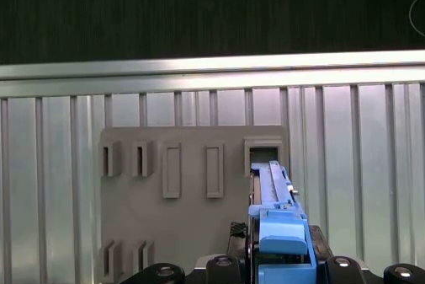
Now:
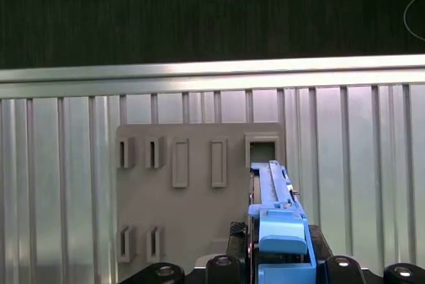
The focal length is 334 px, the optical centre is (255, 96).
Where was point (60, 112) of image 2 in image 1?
[38, 113]
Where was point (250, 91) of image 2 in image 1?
[250, 90]
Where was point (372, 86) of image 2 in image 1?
[385, 84]
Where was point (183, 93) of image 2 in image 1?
[175, 93]
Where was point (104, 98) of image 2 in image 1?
[88, 98]
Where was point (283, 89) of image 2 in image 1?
[286, 88]
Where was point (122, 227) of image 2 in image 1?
[107, 242]
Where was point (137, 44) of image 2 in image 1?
[133, 42]
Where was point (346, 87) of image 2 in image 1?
[357, 85]
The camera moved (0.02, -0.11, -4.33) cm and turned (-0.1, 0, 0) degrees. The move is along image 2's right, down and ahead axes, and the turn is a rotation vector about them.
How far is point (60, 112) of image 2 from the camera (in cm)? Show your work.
Same point in image 1: (38, 113)
Lens distortion: small
Without the rotation = (38, 113) rotated by (0.1, 0, 0) degrees = (38, 112)
Disparity in x = 38 - 60 = -22 px
Pixels from centre = 38 - 255 = -217 px
Depth = (focal length * move right - pixels from centre * move ahead) / disparity = (334 * 0.02 - (-217) * (-4.33)) / (-22) = (6.68 - 939.61) / (-22) = -932.93 / (-22) = 42.4 cm
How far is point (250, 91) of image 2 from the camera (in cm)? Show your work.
Same point in image 1: (250, 90)
Lens distortion: small
Without the rotation = (250, 90) rotated by (0.1, 0, 0) degrees = (250, 89)
Disparity in y = 89 - 91 = -2 px, too small to triangulate
Depth by eye ≈ 42.2 cm
